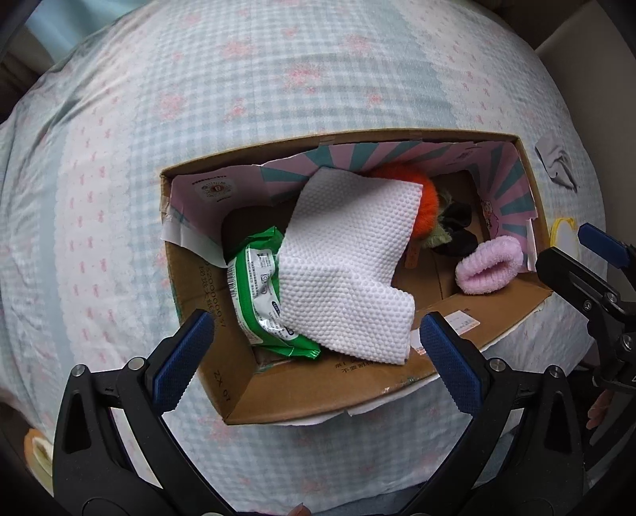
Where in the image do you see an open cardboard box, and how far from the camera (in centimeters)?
(301,401), 13.6 centimeters

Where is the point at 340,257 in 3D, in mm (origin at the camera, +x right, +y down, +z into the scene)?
(16, 9, 168)

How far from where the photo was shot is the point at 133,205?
20.8 cm

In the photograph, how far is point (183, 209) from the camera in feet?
0.468

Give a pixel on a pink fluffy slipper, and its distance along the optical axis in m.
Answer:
[489, 266], 0.191 m

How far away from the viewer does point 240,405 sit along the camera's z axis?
13.7 centimetres

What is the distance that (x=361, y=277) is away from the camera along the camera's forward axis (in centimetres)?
16.3

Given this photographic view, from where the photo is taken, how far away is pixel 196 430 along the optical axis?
196 mm

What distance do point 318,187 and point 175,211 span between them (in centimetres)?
10.3

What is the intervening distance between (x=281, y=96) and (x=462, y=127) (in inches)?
9.27

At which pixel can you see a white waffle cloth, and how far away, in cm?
(350, 273), 16.3 cm

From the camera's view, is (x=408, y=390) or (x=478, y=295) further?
(x=478, y=295)

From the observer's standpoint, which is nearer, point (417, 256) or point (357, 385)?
point (357, 385)

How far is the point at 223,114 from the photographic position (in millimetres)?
225

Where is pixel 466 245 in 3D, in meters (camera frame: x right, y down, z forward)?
(0.144, 0.000, 0.206)

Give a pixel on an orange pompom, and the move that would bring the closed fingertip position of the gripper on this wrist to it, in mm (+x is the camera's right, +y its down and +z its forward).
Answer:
(425, 198), offset (87, -72, 49)

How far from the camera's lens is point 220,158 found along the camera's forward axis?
131mm

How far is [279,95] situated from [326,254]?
0.190 m

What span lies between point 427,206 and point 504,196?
0.116 meters

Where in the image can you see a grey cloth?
[557, 167]

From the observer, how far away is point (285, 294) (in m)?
0.163

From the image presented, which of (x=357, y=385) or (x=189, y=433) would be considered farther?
(x=189, y=433)

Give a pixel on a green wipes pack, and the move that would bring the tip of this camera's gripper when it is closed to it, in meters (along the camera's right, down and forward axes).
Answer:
[262, 293], offset (-0.039, 0.000, 0.040)
